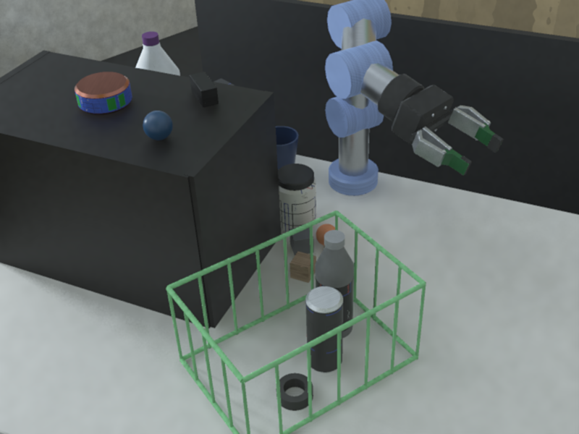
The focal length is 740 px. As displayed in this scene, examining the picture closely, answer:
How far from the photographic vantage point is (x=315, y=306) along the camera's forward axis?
103.5 centimetres

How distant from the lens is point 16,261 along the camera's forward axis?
1.316 meters

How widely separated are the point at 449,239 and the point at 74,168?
0.667 m

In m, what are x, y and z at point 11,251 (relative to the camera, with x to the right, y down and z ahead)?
(-0.487, 0.060, 1.303)

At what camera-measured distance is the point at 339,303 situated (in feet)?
3.411

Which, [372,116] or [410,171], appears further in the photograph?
[410,171]

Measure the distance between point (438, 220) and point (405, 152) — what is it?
19.31 inches

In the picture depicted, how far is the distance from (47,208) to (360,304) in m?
0.527

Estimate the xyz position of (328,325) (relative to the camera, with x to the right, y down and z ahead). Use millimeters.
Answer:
(56, 152, 1046)

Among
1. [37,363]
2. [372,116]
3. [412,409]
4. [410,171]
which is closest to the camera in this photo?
[412,409]

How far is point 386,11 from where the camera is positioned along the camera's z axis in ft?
4.142

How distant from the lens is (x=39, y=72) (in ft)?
4.210

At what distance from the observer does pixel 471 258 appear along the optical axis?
51.34 inches

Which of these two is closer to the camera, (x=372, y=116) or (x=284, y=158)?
(x=372, y=116)

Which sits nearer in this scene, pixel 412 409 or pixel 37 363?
pixel 412 409

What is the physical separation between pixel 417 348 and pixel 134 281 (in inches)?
18.15

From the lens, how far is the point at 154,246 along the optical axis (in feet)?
3.705

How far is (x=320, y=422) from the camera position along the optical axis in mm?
1041

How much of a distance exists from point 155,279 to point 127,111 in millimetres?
268

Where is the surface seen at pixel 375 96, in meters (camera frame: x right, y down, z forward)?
(0.137, -0.190, 1.173)

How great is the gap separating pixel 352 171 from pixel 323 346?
1.553ft

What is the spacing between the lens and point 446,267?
1.288m

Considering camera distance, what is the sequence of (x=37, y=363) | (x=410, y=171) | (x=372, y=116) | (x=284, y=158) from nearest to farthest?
(x=37, y=363) < (x=372, y=116) < (x=284, y=158) < (x=410, y=171)
